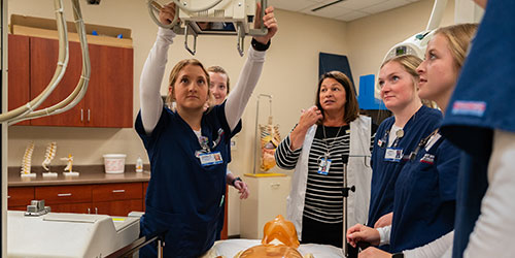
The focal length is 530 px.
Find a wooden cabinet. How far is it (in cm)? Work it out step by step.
Position in the image: (81, 198)
Edges: (8, 197), (142, 198)
Apparent size = √((142 - 8)² + (198 - 197)²) = 134 px
Actual size ≈ 88.7 cm
Depth = focal length × actual size / apparent size = 530 × 88.7 / 134 = 350.8 cm
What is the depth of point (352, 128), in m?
2.753
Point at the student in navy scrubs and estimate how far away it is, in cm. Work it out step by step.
Position in the image: (398, 131)
Edges: (379, 226), (410, 55)
Apparent size = √((410 - 379)² + (226 - 55)²) = 174 px
Actual size ≈ 75.5 cm
Depth = focal length × actual size / apparent size = 530 × 75.5 / 174 = 230.0 cm
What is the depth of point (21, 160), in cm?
373.1
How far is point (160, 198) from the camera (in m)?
2.185
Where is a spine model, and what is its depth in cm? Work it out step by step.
Position in the image: (27, 159)
Edges: (24, 173), (31, 141)
Apparent size = √((31 - 24)² + (173 - 141)²) = 33 px
Actual size ≈ 22.4 cm
Depth = focal length × actual size / apparent size = 530 × 22.4 / 33 = 359.8 cm
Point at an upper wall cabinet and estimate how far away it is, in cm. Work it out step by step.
Position in the image: (100, 86)
Edges: (9, 64), (132, 97)
Apparent size = √((132 - 9)² + (97 - 64)²) = 127 px
Actual size ≈ 89.2 cm
Depth = focal length × actual size / apparent size = 530 × 89.2 / 127 = 372.3 cm
